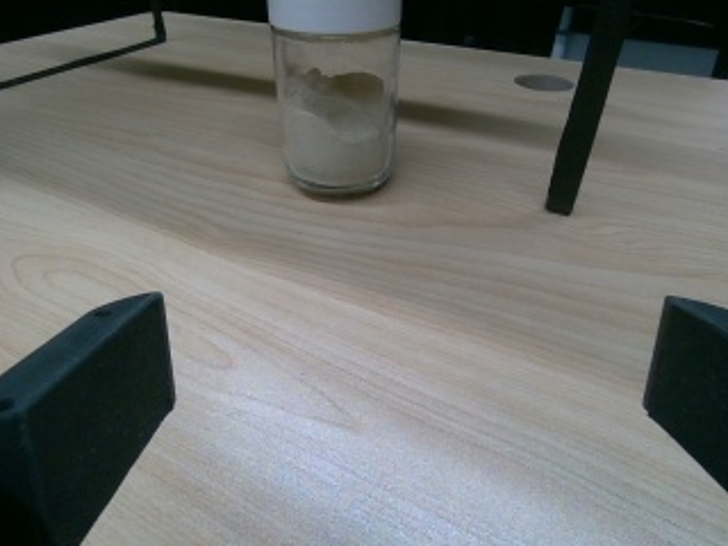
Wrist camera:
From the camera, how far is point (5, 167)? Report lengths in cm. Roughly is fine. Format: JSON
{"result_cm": 28}
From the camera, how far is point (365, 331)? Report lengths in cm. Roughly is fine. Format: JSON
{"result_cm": 18}
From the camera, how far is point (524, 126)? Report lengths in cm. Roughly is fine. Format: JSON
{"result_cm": 35}
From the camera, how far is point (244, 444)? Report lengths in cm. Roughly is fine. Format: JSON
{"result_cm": 15}
